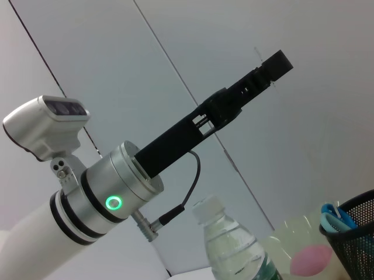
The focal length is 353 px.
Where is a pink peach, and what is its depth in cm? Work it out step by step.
Pixel: (309, 260)
Edge pixels: (291, 260), (329, 260)
Span in the image = 329 - 291 = 38 px
Actual span ≈ 4.8 cm
Depth = focal length × actual span / span in the image = 353 × 4.8 / 38 = 44.6 cm
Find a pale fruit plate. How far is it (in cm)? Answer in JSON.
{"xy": [287, 233], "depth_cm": 57.8}
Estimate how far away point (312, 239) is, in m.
0.556
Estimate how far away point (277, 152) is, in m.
0.590
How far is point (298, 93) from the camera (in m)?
0.532
